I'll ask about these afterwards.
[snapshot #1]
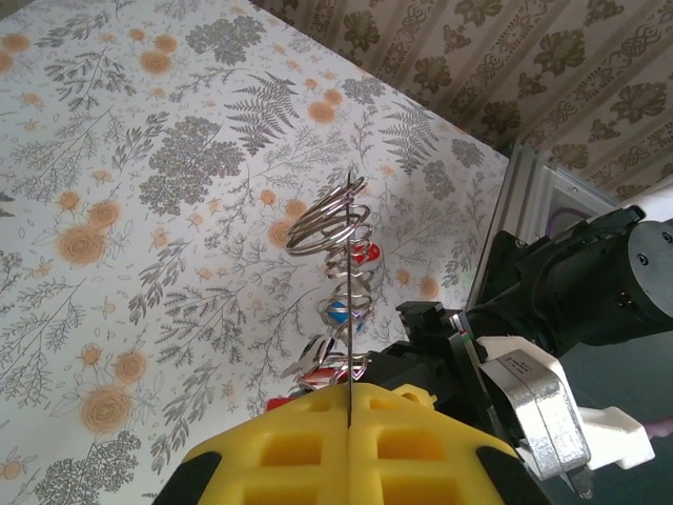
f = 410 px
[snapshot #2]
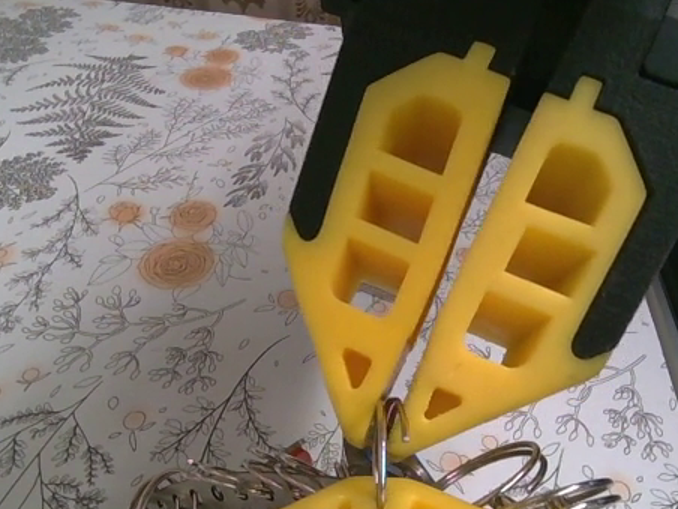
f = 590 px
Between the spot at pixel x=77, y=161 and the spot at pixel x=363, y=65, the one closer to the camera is the spot at pixel x=363, y=65.
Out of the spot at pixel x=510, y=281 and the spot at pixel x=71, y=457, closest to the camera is the spot at pixel x=510, y=281.
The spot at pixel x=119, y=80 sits 46.9 centimeters from the camera.
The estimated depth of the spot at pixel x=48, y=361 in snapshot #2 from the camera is 26.6 centimeters.
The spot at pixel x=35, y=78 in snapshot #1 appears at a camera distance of 49.7 centimeters.
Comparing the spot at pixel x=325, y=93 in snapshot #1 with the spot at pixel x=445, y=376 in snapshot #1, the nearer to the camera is the spot at pixel x=445, y=376 in snapshot #1.
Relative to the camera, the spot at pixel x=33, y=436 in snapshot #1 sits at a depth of 35.6 centimeters.
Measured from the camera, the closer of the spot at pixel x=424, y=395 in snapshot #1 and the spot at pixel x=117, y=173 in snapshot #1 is the spot at pixel x=424, y=395 in snapshot #1.
